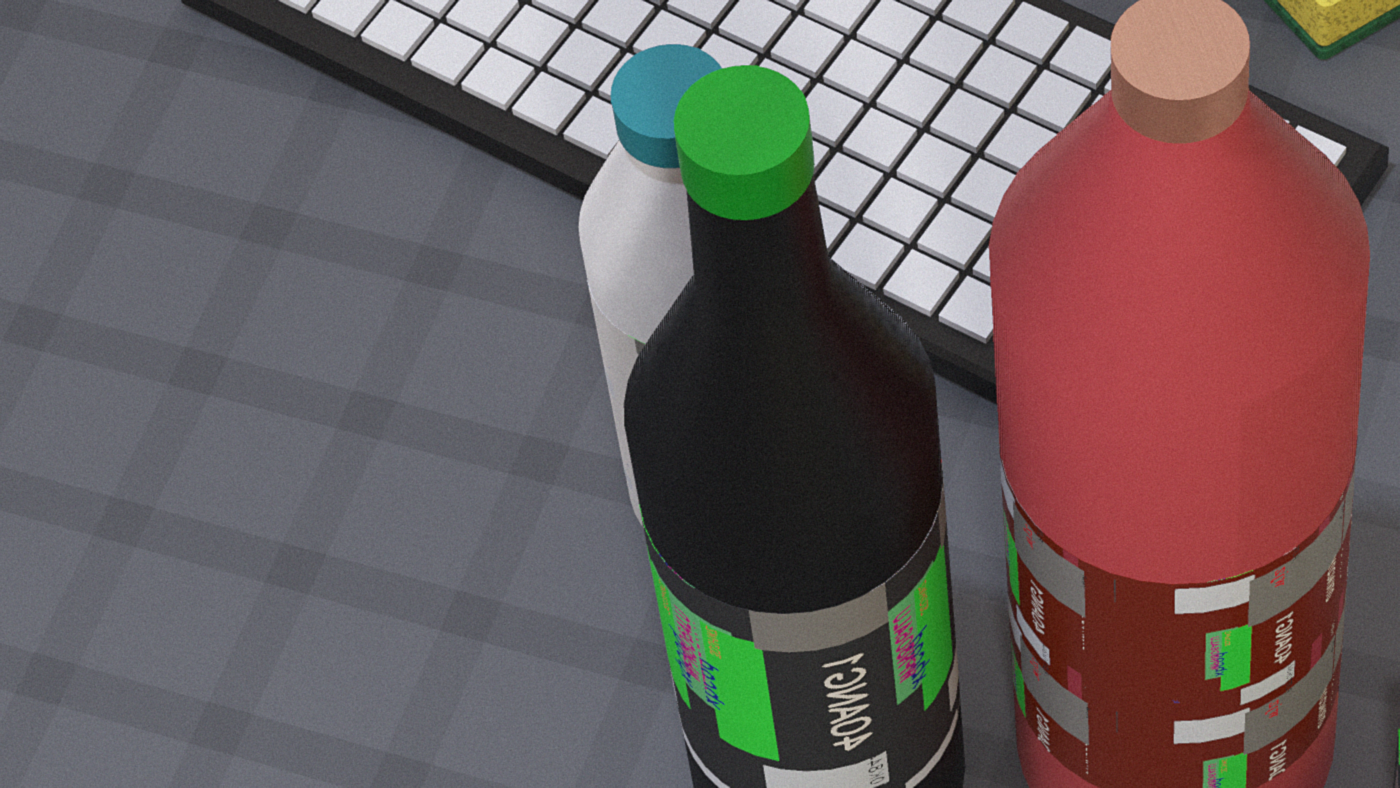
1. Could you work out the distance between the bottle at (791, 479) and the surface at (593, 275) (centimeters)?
Approximately 14.6 cm
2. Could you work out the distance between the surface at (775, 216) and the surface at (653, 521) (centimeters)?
Approximately 12.3 cm
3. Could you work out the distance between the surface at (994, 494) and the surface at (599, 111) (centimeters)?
Approximately 17.5 cm
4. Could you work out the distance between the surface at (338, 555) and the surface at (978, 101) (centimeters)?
Approximately 23.6 cm
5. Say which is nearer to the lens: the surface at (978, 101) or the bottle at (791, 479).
The bottle at (791, 479)
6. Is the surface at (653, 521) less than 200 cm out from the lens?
Yes
